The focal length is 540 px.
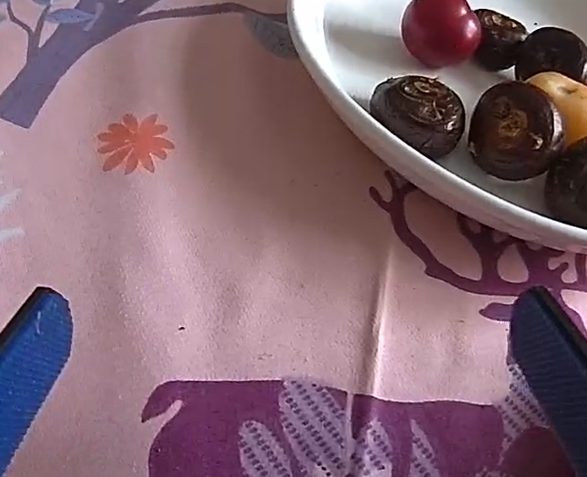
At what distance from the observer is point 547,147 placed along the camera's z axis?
0.636 feet

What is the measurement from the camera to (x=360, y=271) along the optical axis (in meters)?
0.191

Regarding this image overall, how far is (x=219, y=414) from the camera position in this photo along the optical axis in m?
0.155

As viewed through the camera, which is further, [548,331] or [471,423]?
[471,423]

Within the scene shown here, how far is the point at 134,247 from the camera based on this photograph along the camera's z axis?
18.4 centimetres

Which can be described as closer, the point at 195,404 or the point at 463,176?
the point at 195,404

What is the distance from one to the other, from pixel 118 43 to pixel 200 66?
0.153 ft

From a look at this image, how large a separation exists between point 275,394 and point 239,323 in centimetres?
2.6

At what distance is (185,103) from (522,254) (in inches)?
6.18

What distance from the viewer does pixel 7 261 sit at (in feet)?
0.560

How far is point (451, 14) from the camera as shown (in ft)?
0.782

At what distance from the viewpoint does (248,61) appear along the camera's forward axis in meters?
0.254

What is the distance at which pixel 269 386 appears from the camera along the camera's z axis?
0.162m

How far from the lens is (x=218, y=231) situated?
0.193 meters

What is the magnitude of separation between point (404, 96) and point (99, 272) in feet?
0.434

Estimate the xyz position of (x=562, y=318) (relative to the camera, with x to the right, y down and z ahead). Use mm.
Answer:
(53, 18, 98)

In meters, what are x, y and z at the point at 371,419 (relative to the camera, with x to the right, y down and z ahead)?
(0.024, 0.056, 0.159)

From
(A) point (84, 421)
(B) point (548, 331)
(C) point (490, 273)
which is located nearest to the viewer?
(B) point (548, 331)

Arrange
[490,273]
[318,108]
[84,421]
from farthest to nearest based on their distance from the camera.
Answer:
1. [318,108]
2. [490,273]
3. [84,421]

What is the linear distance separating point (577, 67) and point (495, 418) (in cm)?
17.8

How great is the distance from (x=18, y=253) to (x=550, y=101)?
0.692 feet

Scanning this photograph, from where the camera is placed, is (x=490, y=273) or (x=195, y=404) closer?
(x=195, y=404)

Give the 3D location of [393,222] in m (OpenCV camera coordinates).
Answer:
(0.038, -0.006, 0.206)
